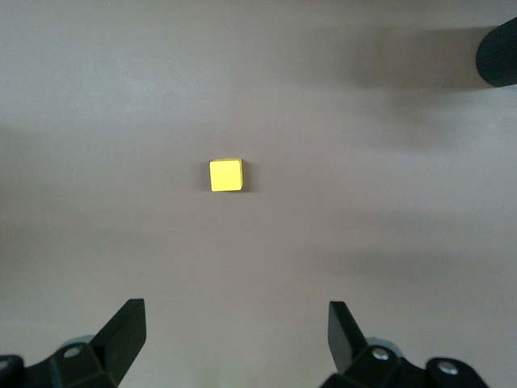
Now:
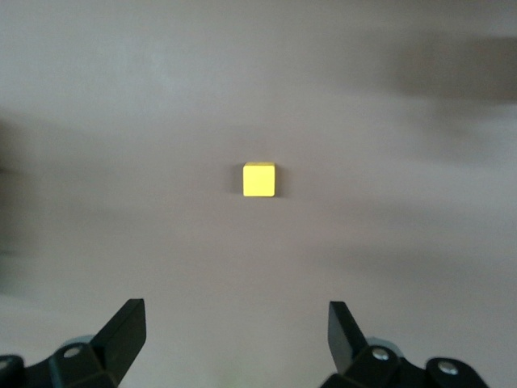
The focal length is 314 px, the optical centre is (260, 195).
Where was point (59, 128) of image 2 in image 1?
[29, 135]
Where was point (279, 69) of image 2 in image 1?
[241, 67]
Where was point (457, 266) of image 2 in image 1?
[425, 251]
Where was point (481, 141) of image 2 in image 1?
[437, 127]
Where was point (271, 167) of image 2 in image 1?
[237, 162]
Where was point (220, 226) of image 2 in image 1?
[192, 224]
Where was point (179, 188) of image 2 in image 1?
[150, 188]
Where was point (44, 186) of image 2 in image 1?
[16, 193]
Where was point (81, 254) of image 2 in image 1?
[56, 259]
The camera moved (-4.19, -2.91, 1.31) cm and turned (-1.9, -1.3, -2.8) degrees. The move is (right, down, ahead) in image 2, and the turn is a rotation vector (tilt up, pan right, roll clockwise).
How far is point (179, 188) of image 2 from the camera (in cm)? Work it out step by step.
Match in image 1: (150, 188)
Lens distortion: small
Without the rotation = (150, 188) rotated by (1.9, 1.3, 2.8) degrees = (158, 173)
Disparity in x = 158 − 179 = -21 px
Pixels from centre = 158 − 260 = -102 px
Depth = (focal length × move right − pixels from centre × move ahead) / disparity = (314 × (-4.19) − (-102) × 1.31) / (-21) = (-1315.66 − (-133.62)) / (-21) = -1182.04 / (-21) = 56.3 cm
